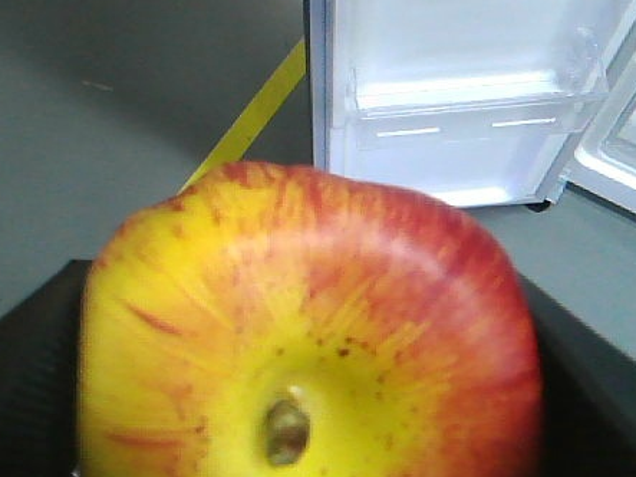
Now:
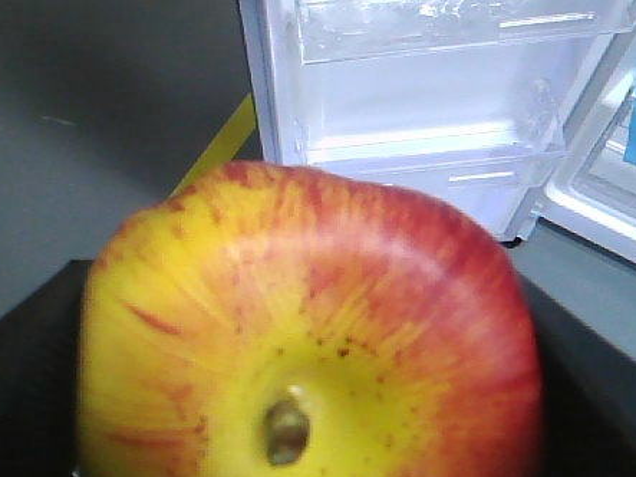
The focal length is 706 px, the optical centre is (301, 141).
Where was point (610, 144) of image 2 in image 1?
out of view
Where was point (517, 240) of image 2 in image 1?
[546, 203]
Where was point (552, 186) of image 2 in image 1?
[582, 148]
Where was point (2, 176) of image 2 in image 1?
[43, 138]
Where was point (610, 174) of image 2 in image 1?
out of view
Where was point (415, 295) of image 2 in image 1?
moved
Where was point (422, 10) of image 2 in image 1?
out of view
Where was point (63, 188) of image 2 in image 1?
[103, 150]
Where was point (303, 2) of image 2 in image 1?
out of view
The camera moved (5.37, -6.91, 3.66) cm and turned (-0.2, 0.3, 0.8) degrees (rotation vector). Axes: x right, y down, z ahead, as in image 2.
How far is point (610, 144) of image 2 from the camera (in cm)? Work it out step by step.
Same point in image 1: out of view, so can't triangulate
Depth by eye: about 101.5 cm
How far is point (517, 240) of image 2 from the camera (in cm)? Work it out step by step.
Same point in image 1: (546, 203)
Lens distortion: small
With the camera's turn undone = (546, 203) rotated by (0.2, -0.3, -0.8) degrees = (543, 197)
Parallax in y = 197 - 240 = -43 px
Pixels from centre = 197 - 141 = 56 px
Depth = (focal length * move down - pixels from centre * move ahead) / parallax = (706 * (-6.91) - 56 * 3.66) / (-43) = (-4878.46 - 204.96) / (-43) = -5083.42 / (-43) = 118.2 cm
